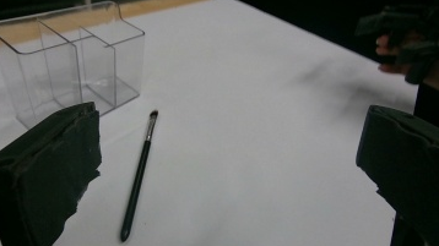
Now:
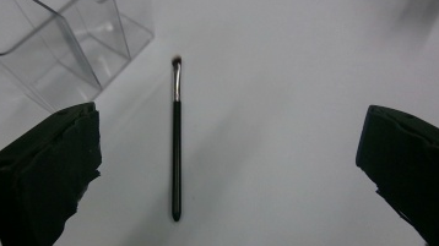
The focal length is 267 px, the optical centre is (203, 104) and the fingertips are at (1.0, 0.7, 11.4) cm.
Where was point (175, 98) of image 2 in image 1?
[147, 139]
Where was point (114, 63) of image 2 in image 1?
[101, 107]
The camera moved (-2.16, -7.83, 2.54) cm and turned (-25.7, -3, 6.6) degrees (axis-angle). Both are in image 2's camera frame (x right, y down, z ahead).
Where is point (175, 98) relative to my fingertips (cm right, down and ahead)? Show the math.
In image 1: (147, 139)
Lens distortion: small
With the camera's turn undone = (147, 139) rotated by (25.7, 3, -6.6) degrees = (157, 22)
Disparity in y = 22 − 98 = -76 px
Pixels from centre = 22 − 104 = -82 px
Depth = (focal length × move down − pixels from centre × move ahead) / disparity = (267 × (-7.83) − (-82) × 2.54) / (-76) = (-2090.61 − (-208.28)) / (-76) = -1882.33 / (-76) = 24.8 cm
Right of the camera = (x − centre x) × depth / focal length = (175 − 203) × 24.8 / 267 = -2.6 cm
Down from the camera = (y − centre y) × depth / focal length = (98 − 104) × 24.8 / 267 = -0.6 cm
Offset = (right, down, depth) − fingertips = (-2.6, -0.6, 24.8) − (1.0, 0.7, 11.4) = (-3.6, -1.3, 13.4) cm
Between the fingers? no
